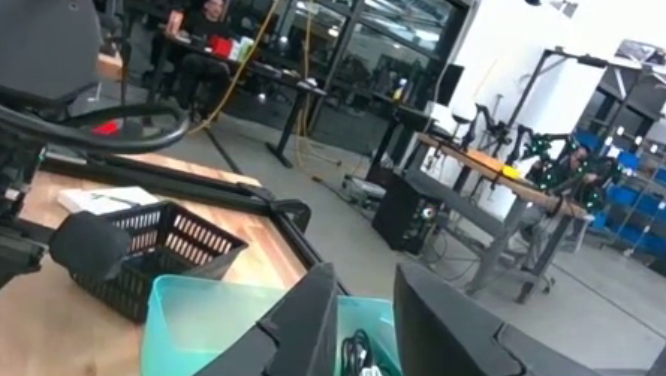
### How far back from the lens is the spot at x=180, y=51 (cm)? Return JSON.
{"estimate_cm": 402.7}

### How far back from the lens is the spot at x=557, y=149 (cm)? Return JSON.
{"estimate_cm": 349.9}

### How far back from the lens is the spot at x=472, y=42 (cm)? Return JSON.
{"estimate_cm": 558.4}

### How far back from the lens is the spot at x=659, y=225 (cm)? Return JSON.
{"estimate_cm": 538.2}

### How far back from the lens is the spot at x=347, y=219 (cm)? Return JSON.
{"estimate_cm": 379.6}

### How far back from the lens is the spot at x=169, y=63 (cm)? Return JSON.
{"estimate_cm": 415.9}

